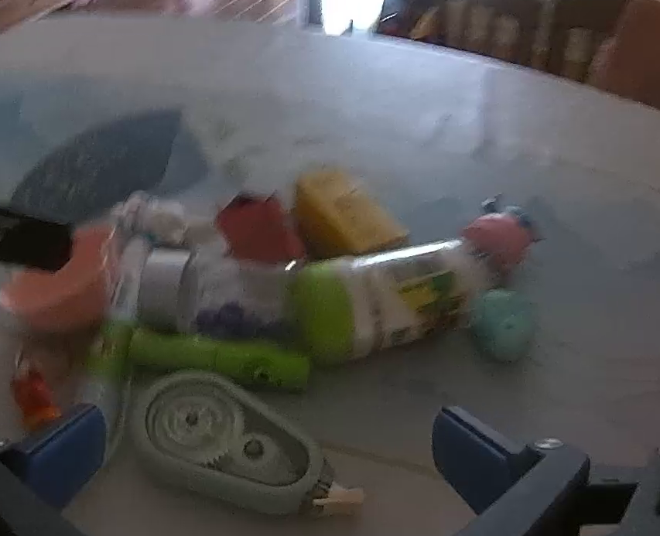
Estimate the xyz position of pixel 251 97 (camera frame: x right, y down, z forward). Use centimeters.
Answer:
(-6.2, -13.7, 44.6)

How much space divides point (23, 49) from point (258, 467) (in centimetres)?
54.9

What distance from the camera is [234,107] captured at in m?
0.433

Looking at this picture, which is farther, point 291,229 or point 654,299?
point 654,299

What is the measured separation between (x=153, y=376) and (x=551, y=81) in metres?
0.473

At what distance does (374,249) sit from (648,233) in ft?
0.689

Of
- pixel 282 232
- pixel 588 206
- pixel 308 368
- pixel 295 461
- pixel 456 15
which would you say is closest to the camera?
pixel 295 461

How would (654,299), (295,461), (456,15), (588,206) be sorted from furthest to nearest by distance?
(456,15) > (588,206) > (654,299) > (295,461)

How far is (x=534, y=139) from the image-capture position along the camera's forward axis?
0.428m

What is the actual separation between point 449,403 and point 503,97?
33.4 centimetres

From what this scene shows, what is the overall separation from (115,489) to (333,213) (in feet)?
0.553

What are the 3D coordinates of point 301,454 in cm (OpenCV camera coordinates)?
(-1.0, 7.1, 21.2)

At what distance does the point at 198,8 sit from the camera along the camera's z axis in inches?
119.30

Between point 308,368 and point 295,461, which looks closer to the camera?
point 295,461

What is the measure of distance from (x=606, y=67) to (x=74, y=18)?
0.827 m

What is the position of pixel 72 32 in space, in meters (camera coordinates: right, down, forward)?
(-0.287, -0.272, 0.569)

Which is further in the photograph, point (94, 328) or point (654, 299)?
point (654, 299)

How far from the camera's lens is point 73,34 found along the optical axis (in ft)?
1.853

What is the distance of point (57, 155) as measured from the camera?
0.372 meters

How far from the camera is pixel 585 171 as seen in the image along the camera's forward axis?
40.0 centimetres

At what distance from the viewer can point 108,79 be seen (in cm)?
47.0

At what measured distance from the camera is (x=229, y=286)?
0.254 metres

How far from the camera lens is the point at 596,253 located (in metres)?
0.329
